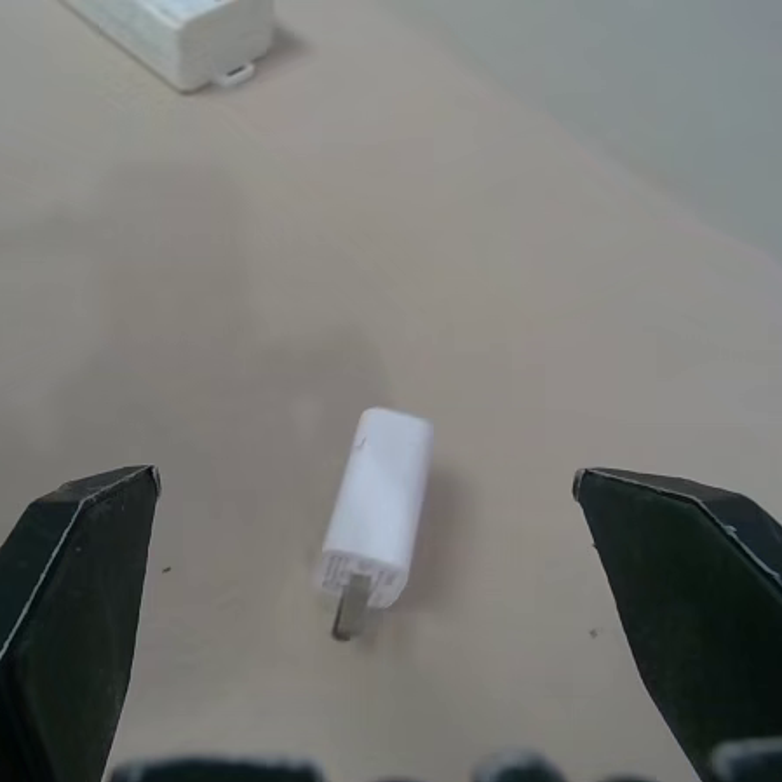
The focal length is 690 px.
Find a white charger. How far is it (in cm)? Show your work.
Pixel: (363, 566)
Opposite edges: (343, 640), (407, 414)
Apparent size = √((407 − 343)² + (640 − 414)²) = 235 px
Actual size ≈ 6.4 cm
Depth = focal length × actual size / apparent size = 690 × 6.4 / 235 = 18.8 cm
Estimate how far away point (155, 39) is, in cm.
30.7
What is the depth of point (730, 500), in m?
0.075
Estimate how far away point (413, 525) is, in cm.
17.7
